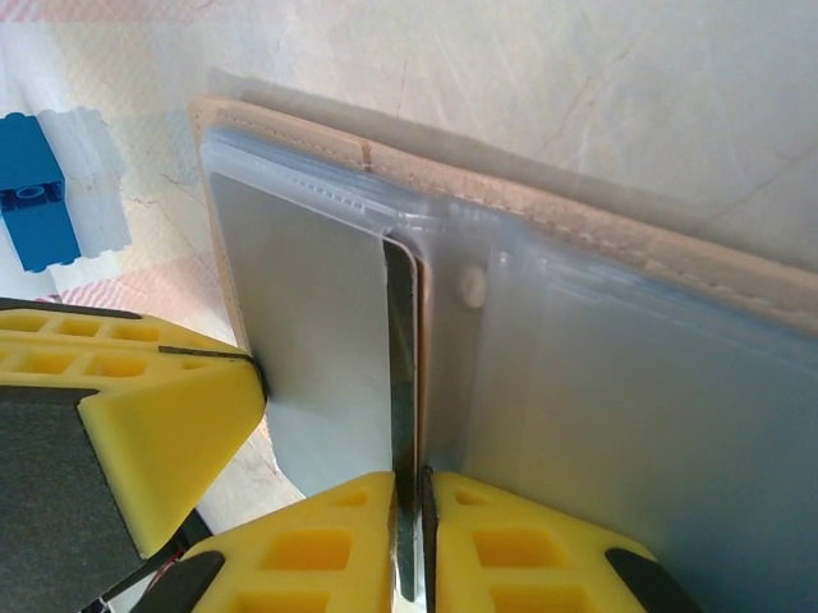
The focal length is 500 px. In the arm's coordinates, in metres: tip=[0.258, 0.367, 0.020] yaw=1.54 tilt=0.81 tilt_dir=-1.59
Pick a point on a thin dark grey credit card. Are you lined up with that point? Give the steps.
Thin dark grey credit card: pixel (399, 356)
Going straight down, the gripper lands at: (422, 488)
Offset right in the picture: about -0.006 m
Offset up in the picture: about 0.027 m
Picture right, in the arm's axes = (cos(yaw), sin(yaw)) = (cos(1.54), sin(1.54)) = (0.031, 1.000)
Picture up, in the arm's axes = (-sin(yaw), cos(yaw)) = (-1.000, 0.031)
Move = offset right * picture right + offset up * picture up = -0.006 * (0.031, 1.000) + 0.027 * (-1.000, 0.031) = (-0.027, -0.005) m
Goal = tip + move = (0.258, 0.367) + (-0.027, -0.005) = (0.231, 0.362) m
Distance to move = sqrt((-0.027)^2 + (-0.005)^2) = 0.027 m
Lined up (within 0.02 m)? 0.027 >= 0.02, so no
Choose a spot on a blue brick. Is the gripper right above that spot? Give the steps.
Blue brick: pixel (37, 192)
Going straight down, the gripper lands at: (422, 488)
Offset right in the picture: about -0.299 m
Offset up in the picture: about 0.008 m
Picture right, in the arm's axes = (cos(yaw), sin(yaw)) = (cos(1.54), sin(1.54)) = (0.031, 1.000)
Picture up, in the arm's axes = (-sin(yaw), cos(yaw)) = (-1.000, 0.031)
Move = offset right * picture right + offset up * picture up = -0.299 * (0.031, 1.000) + 0.008 * (-1.000, 0.031) = (-0.017, -0.299) m
Goal = tip + move = (0.258, 0.367) + (-0.017, -0.299) = (0.241, 0.068) m
Distance to move = sqrt((-0.017)^2 + (-0.299)^2) = 0.299 m
Lined up (within 0.02 m)? 0.299 >= 0.02, so no
